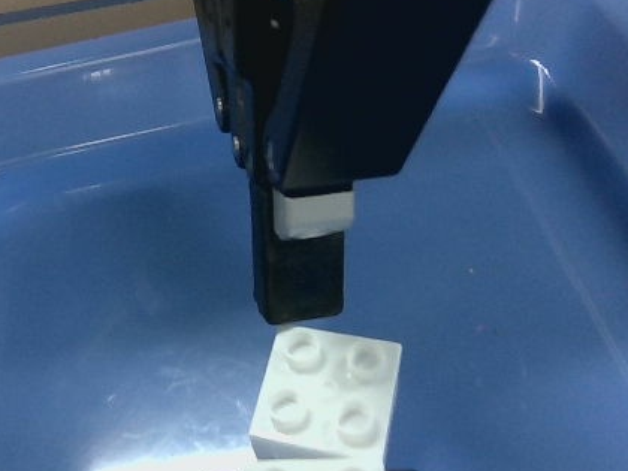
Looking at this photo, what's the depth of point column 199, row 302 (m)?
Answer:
It's 0.211 meters away.
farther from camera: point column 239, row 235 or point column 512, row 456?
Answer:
Farther: point column 239, row 235
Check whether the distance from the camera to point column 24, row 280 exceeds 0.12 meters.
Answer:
yes
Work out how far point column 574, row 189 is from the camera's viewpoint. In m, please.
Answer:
Close to 0.232 meters.
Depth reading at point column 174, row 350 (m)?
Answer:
Looks like 0.201 meters.
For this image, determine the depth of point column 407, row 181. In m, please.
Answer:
It's about 0.239 meters away.
